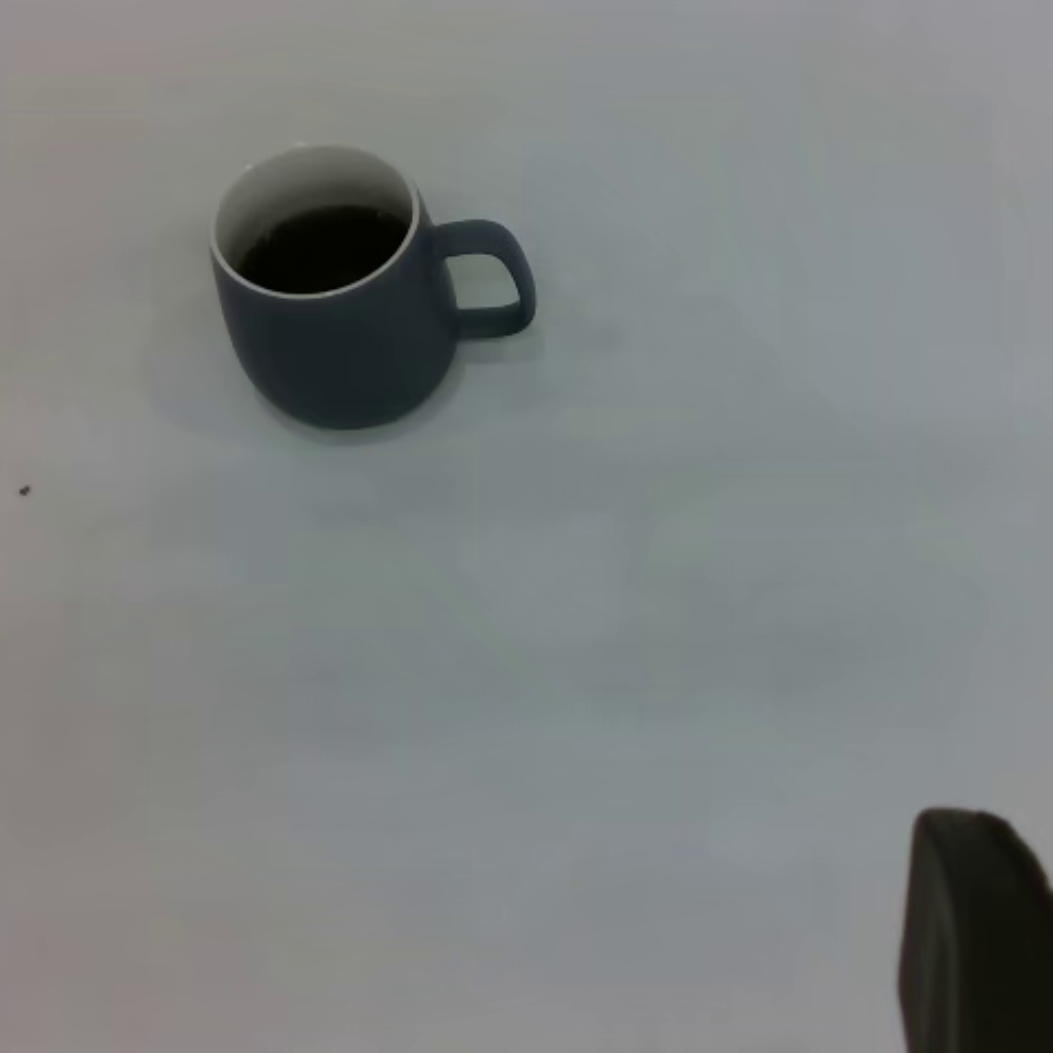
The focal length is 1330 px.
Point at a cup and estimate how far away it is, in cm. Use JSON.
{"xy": [347, 356], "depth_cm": 53.2}
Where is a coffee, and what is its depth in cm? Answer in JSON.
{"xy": [334, 246], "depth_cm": 57.1}
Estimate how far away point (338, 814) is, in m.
0.493
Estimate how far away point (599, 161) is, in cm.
64.9
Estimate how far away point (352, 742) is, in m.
0.506
